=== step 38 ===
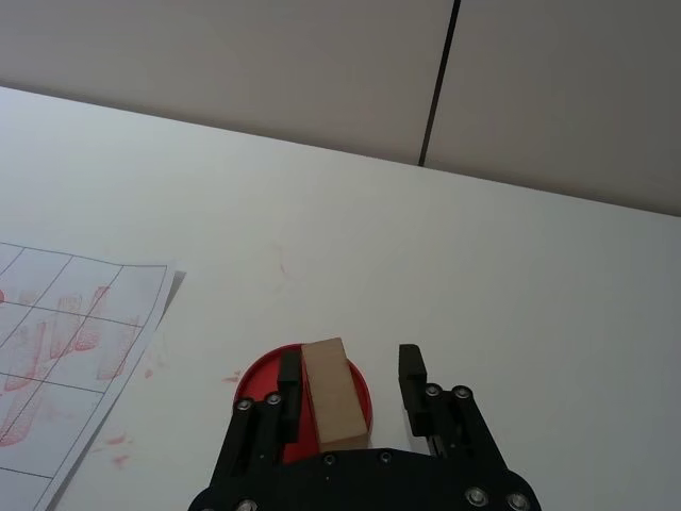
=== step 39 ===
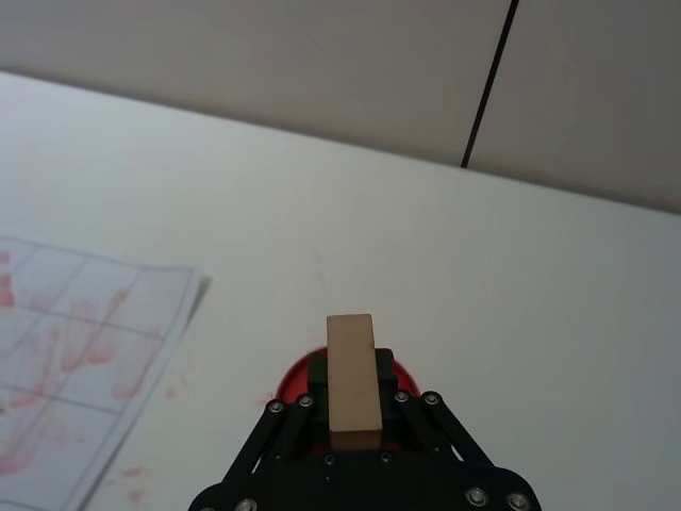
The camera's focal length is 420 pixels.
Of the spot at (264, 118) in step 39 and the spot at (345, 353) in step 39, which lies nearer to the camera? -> spot at (345, 353) in step 39
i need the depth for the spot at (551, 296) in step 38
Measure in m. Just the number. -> 0.283
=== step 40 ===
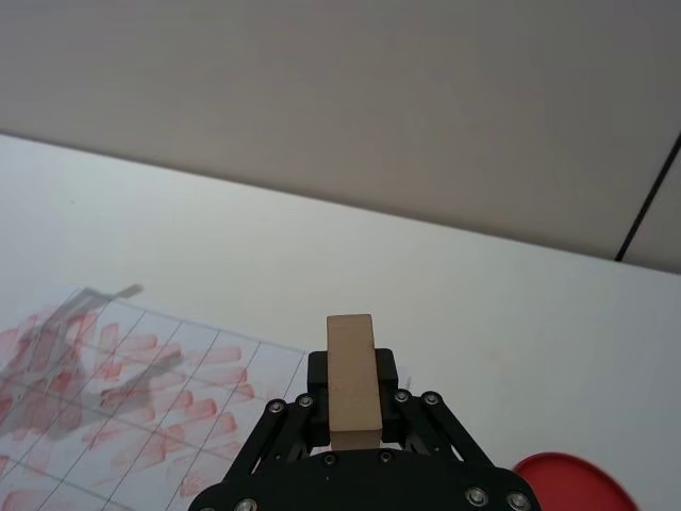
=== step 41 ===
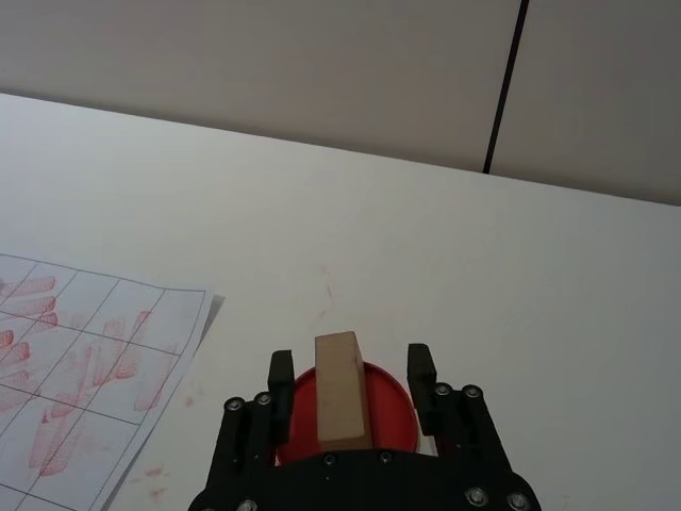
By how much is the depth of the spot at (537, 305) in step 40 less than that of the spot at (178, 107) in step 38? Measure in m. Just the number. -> 0.084
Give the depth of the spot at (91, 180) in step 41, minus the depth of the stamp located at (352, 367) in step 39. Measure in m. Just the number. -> 0.192
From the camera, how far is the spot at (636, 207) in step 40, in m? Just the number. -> 0.324
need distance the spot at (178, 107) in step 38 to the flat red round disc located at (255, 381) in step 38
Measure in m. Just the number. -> 0.298
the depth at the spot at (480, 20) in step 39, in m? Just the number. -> 0.280
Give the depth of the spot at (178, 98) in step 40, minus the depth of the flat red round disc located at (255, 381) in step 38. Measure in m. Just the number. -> 0.218
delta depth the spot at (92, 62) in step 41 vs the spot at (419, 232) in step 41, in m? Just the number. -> 0.114
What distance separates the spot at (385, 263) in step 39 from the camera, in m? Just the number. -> 0.268
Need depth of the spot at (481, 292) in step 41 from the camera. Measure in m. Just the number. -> 0.263
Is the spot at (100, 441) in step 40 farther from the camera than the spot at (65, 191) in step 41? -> no
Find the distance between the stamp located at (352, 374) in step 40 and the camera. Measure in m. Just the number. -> 0.146
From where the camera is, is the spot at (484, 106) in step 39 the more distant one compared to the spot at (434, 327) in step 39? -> yes
